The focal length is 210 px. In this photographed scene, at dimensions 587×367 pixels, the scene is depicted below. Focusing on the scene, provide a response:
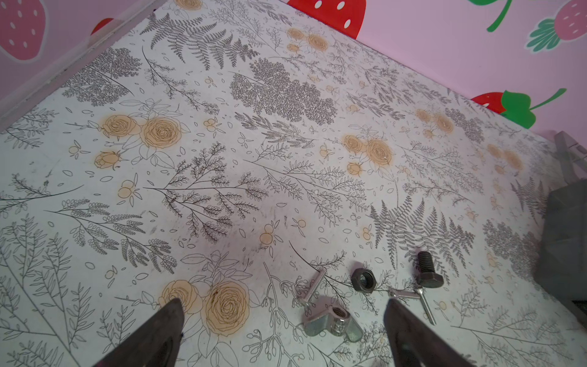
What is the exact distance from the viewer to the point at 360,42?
1.331ft

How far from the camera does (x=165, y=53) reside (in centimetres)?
27.2

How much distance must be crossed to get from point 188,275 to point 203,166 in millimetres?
103

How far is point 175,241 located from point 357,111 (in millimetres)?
294

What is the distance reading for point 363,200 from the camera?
0.833 ft

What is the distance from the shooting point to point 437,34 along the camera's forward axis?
376 mm

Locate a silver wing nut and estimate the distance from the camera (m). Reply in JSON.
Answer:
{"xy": [330, 320], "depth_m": 0.178}

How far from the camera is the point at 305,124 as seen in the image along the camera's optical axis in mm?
282

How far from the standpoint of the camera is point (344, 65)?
0.359 meters

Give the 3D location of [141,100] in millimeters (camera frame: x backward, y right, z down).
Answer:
(-236, -167, -97)

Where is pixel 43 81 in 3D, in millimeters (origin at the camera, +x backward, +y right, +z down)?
(-259, -307, -129)

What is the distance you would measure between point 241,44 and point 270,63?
5.2 cm

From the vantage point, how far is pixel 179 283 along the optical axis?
176 millimetres

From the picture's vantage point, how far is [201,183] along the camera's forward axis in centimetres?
21.5

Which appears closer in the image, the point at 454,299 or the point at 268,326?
the point at 268,326

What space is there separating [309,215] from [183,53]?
0.264 m

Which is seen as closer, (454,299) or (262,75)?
(454,299)

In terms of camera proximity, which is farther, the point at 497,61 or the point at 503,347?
the point at 497,61
